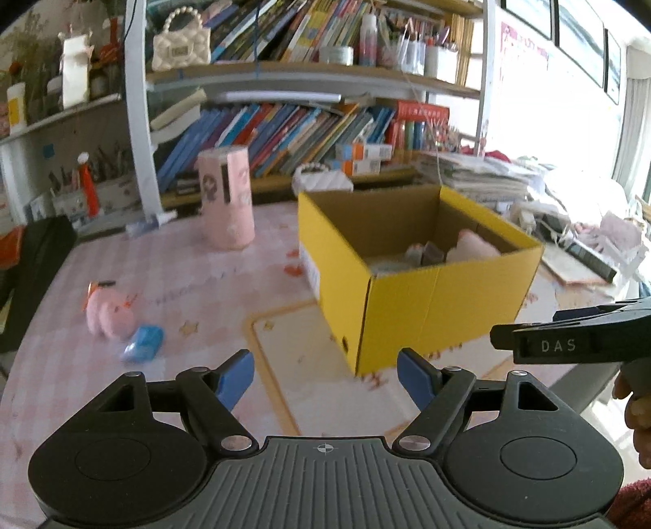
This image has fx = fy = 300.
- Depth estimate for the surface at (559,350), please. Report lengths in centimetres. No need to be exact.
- The camera is 12 cm from the surface at (559,350).
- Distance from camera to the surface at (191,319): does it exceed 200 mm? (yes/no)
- Yes
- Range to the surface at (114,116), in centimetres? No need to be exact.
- I'd say 61 cm.
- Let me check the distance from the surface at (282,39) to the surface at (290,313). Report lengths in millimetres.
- 641 mm or so.
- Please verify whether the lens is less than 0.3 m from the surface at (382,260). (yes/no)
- No
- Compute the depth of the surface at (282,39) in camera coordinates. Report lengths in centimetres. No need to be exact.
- 55 cm from the camera.
